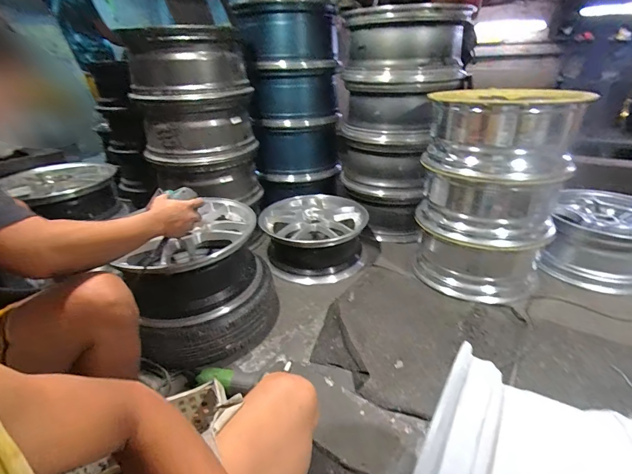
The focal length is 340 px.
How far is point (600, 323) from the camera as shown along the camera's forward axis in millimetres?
1069

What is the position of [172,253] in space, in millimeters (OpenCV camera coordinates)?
(-418, 49, 1002)

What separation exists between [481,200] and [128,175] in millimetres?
1647

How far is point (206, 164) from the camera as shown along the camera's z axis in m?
1.343

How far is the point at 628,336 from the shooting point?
1.023 meters

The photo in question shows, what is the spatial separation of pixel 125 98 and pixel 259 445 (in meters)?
1.608

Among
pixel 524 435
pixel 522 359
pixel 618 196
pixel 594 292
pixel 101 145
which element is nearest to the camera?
pixel 524 435

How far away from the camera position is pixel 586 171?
210.8 cm

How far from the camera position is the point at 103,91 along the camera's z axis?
5.433 feet

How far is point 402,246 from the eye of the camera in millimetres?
1526

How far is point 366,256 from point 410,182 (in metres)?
0.386

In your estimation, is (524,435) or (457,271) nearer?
(524,435)

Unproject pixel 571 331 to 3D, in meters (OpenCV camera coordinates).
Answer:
(0.784, 0.290, 1.058)

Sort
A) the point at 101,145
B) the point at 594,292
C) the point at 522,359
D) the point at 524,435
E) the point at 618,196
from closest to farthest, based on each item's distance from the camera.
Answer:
the point at 524,435, the point at 522,359, the point at 594,292, the point at 618,196, the point at 101,145

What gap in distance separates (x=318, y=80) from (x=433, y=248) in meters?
0.932

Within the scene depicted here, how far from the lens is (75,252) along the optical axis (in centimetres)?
56.9

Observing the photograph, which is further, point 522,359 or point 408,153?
point 408,153

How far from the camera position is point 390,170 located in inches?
60.26

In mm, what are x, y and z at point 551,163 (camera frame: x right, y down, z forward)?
(697, -220, 1022)

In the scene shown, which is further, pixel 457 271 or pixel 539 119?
pixel 457 271

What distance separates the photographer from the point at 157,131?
136.1cm

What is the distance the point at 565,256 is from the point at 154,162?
1.621 meters

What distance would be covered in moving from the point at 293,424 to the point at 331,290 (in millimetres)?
856
